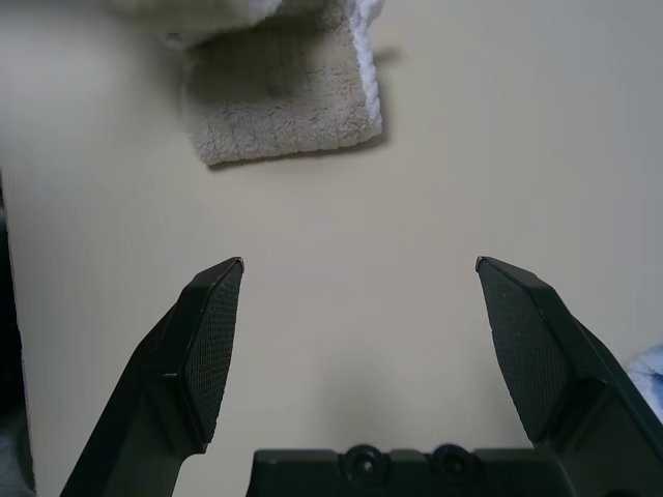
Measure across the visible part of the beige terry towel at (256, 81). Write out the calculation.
Real size ≈ 12.2 cm
Edges: (183, 91), (374, 67)
Apparent size = sqrt((374 - 183)^2 + (91 - 67)^2) = 193 px
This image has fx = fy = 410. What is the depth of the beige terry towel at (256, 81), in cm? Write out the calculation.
Distance from the camera = focal length * real size / apparent size = 410 * 12.2 / 193 = 25.9 cm
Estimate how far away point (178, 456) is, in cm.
8.5
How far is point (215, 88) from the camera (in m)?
0.254
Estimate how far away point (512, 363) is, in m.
0.100
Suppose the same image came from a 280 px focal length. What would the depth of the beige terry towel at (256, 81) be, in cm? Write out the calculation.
Distance from the camera = focal length * real size / apparent size = 280 * 12.2 / 193 = 17.7 cm
